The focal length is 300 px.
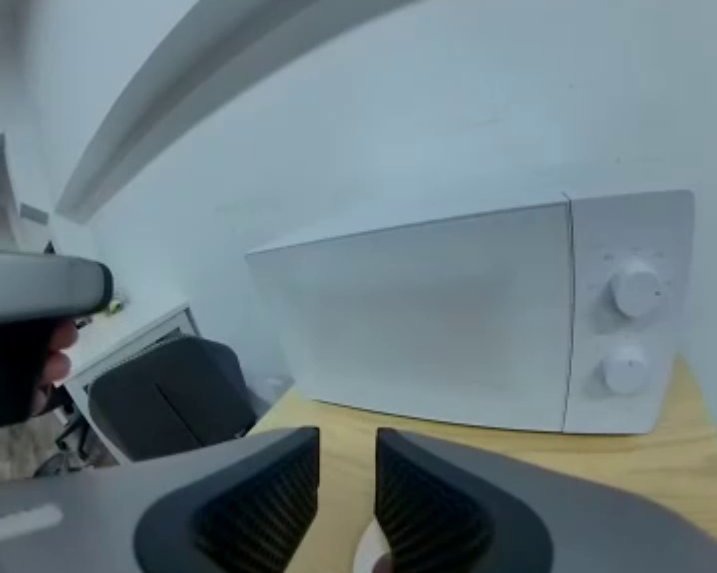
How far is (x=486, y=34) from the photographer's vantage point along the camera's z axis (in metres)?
0.394

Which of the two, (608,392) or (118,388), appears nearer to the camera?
(608,392)

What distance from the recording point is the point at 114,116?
75.1cm

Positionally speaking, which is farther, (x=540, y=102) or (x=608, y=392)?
(x=540, y=102)

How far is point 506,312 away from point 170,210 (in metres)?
1.172

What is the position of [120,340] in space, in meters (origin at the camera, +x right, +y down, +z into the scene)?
(-0.924, 0.210, 0.979)

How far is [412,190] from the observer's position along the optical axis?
569 mm

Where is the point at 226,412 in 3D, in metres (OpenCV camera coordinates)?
(-0.387, 0.372, 0.805)

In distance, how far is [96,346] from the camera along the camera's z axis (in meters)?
0.985

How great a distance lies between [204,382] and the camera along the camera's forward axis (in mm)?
745

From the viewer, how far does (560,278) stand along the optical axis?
21.0 cm

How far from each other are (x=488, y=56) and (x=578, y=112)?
172mm

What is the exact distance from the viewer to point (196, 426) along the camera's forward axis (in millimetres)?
745

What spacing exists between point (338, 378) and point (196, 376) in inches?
21.16

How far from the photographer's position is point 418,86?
1.586 ft

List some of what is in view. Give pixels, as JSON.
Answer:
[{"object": "plate", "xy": [364, 572]}]

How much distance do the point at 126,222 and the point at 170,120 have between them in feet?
2.355
